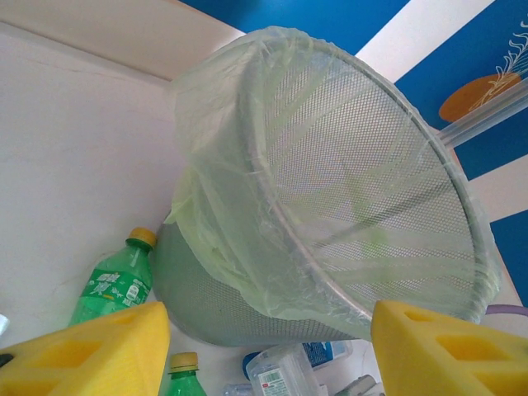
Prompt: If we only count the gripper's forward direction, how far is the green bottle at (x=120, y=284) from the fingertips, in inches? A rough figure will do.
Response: 7 inches

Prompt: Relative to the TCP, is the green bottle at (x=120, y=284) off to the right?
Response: no

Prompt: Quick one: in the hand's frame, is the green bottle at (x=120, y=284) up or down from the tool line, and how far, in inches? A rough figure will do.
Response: down: 6 inches

